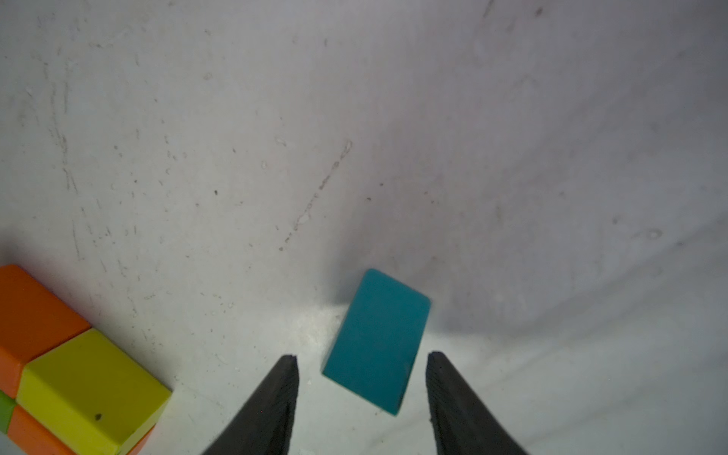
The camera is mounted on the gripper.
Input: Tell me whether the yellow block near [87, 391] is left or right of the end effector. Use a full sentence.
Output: In the photo, the yellow block near [87, 391] is found to the left of the gripper.
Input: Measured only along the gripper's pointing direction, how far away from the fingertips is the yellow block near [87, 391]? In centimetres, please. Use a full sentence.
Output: The approach-axis offset between the TCP and the yellow block near [87, 391] is 1.6 centimetres.
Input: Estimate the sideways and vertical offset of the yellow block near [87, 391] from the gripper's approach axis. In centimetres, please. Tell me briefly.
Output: Go 13.9 centimetres to the left and 4.2 centimetres down.
